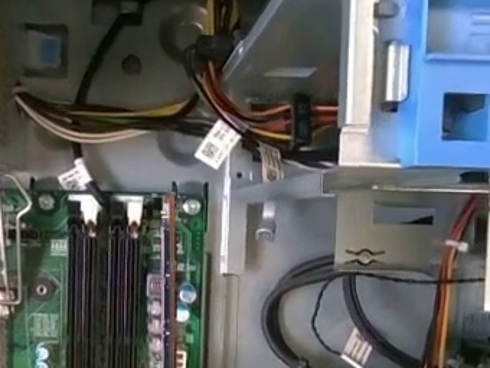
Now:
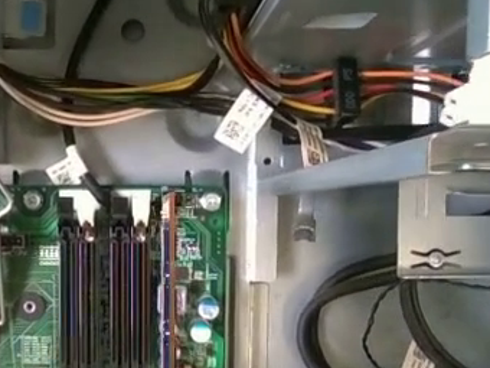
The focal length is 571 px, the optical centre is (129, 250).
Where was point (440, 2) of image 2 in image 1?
hidden
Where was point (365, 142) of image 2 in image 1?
[319, 162]
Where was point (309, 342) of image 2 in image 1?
[270, 324]
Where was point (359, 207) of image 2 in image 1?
[310, 215]
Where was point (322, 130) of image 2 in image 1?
[281, 152]
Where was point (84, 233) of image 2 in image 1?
[88, 230]
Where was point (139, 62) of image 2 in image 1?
[136, 91]
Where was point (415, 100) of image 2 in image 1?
hidden
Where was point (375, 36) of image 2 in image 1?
[321, 82]
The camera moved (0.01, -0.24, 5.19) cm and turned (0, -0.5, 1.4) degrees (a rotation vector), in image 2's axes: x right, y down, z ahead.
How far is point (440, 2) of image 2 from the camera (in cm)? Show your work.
Match in image 1: hidden, so can't triangulate
Estimated depth ≈ 15.5 cm
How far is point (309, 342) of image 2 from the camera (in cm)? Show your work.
Match in image 1: (270, 324)
Lens distortion: small
Corrected for the turn = (270, 324) rotated by (0, 0.5, -1.4) degrees = (277, 321)
Parallax in x = 277 − 309 = -32 px
Pixels from centre = 277 − 129 = 148 px
Depth = (focal length × move right − pixels from centre × move ahead) ÷ parallax = (571 × 0.01 − 148 × 5.19) ÷ (-32) = (5.71 − 768.12) ÷ (-32) = -762.41 ÷ (-32) = 23.8 cm
